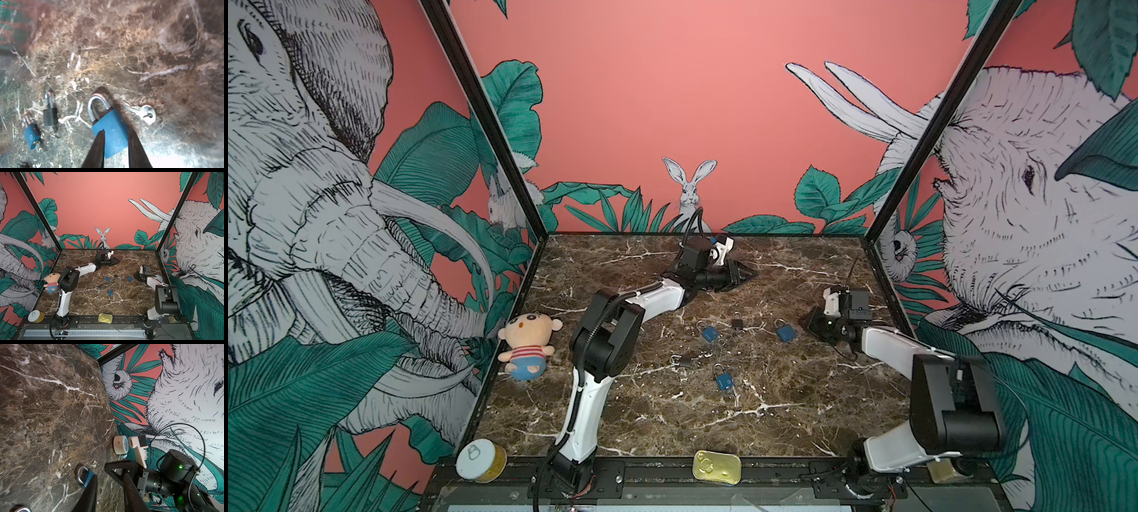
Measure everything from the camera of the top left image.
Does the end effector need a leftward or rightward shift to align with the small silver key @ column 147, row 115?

right

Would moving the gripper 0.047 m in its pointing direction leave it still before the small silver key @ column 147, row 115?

no

